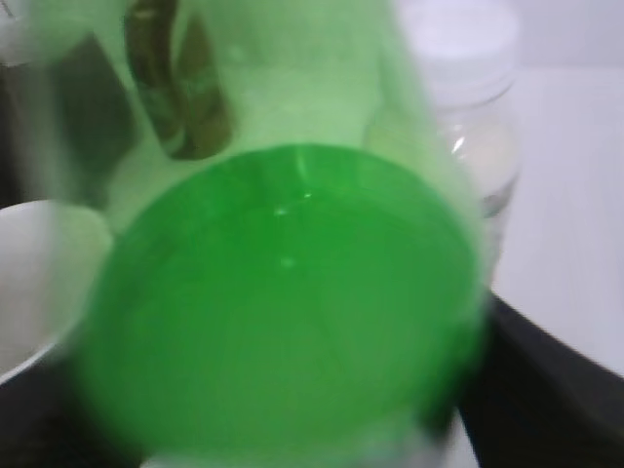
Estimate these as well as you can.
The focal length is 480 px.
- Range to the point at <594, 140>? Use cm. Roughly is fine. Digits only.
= 20
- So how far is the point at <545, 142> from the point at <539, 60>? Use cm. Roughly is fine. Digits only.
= 7
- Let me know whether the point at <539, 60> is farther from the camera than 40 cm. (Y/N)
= N
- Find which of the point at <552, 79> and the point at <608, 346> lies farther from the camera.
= point at <552, 79>
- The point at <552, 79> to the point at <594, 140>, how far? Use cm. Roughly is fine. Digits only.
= 5
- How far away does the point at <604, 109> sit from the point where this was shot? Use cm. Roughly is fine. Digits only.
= 22
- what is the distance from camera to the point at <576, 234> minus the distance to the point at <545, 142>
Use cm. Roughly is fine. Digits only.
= -3
